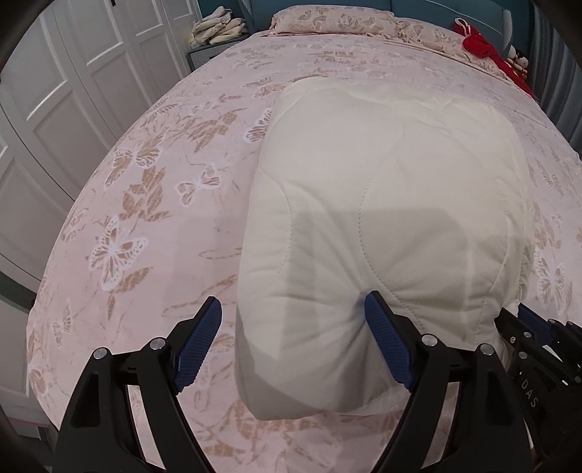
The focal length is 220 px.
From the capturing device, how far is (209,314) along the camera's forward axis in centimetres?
9.8

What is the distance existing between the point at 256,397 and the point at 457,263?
0.425ft

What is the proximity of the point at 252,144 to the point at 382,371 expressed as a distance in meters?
0.301

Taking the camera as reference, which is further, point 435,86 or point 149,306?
point 435,86

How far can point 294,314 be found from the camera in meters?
0.105

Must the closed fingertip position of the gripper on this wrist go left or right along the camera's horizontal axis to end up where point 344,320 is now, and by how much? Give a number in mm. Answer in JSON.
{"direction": "right", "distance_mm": 27}

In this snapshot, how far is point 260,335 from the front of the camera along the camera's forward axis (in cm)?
10.5

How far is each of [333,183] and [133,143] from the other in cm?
45.7

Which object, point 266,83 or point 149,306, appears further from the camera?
point 266,83

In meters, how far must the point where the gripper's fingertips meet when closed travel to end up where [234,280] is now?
0.085

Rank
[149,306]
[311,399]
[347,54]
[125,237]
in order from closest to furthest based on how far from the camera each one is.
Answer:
[311,399], [149,306], [125,237], [347,54]

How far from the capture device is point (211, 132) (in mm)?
325

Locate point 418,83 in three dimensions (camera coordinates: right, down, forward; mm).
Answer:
(310, -371, 386)

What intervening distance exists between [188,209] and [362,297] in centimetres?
22.1

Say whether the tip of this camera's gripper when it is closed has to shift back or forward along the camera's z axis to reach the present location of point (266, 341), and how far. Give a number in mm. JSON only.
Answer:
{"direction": "back", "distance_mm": 28}

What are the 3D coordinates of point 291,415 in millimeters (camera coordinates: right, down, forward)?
(0, 101, 96)

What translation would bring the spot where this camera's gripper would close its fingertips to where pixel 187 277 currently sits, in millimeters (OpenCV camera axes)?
(-102, 6, 73)

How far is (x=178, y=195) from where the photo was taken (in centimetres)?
26.0

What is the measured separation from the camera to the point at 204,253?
0.707 feet

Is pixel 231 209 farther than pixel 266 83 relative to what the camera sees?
No

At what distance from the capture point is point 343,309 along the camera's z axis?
0.105 m

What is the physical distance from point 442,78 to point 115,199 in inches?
33.30

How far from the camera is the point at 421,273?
0.325 feet

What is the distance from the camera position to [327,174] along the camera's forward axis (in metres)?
0.119

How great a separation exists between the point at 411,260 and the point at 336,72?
51.3 centimetres

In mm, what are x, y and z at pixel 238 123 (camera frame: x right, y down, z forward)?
(-86, -186, 331)

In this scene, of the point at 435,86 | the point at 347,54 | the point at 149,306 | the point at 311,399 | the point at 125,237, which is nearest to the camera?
the point at 311,399
